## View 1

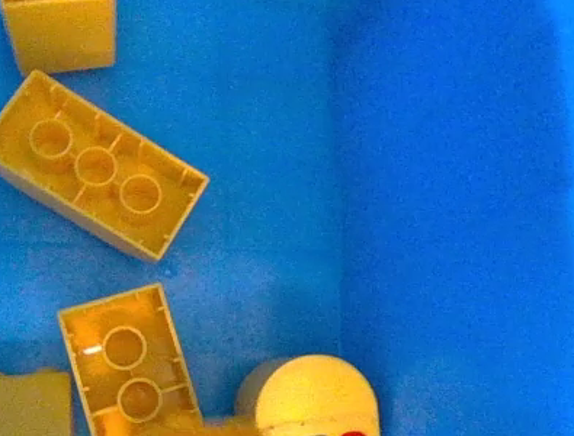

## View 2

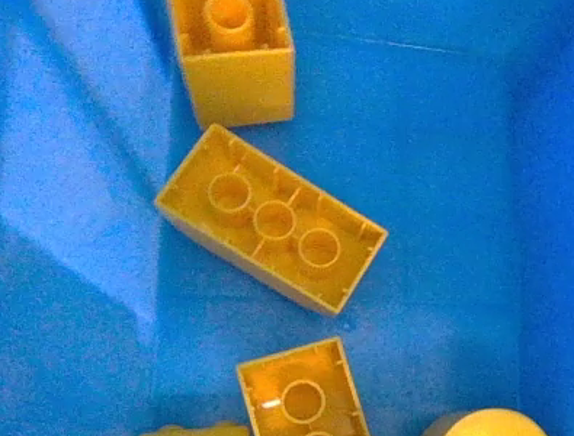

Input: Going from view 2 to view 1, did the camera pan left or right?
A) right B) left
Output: A) right
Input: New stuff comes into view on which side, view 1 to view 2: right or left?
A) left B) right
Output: A) left
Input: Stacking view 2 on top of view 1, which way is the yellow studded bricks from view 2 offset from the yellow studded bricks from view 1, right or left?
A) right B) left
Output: A) right
